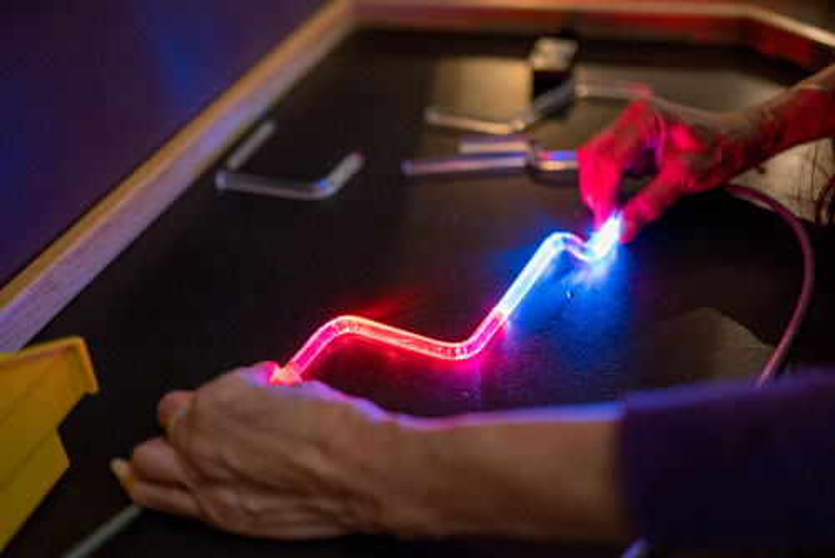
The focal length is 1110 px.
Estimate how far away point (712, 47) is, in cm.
86.0
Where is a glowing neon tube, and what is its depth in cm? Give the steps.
Location: (483, 328)
Edges: (269, 381), (617, 241)
Apparent size = √((617 - 269)² + (381 - 241)²) = 375 px
Actual size ≈ 20.0 cm
Depth = focal length · actual size / apparent size = 1110 · 20.0 / 375 = 59.2 cm
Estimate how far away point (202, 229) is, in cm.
68.3
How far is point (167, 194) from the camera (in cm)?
70.0
